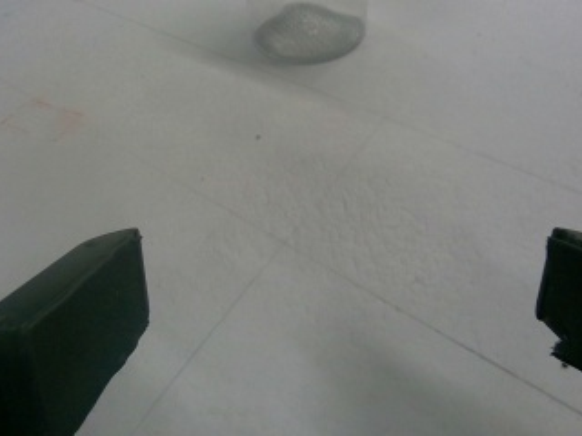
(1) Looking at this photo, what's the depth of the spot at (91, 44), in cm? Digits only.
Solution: 27.8
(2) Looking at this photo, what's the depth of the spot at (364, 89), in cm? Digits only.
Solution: 22.5
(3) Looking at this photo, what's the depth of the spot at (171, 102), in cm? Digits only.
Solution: 23.4
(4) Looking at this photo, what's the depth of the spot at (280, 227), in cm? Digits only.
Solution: 17.8
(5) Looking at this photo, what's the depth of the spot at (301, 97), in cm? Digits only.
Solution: 22.6
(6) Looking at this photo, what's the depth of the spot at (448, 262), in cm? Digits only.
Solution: 16.0
